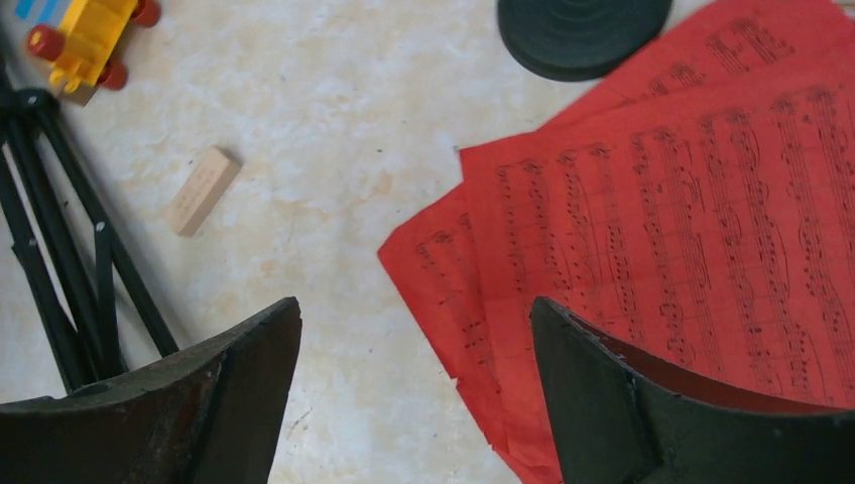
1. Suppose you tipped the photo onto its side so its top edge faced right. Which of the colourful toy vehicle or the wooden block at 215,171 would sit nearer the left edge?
the wooden block
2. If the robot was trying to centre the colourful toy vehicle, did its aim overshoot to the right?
yes
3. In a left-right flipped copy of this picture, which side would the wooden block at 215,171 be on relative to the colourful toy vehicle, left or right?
left
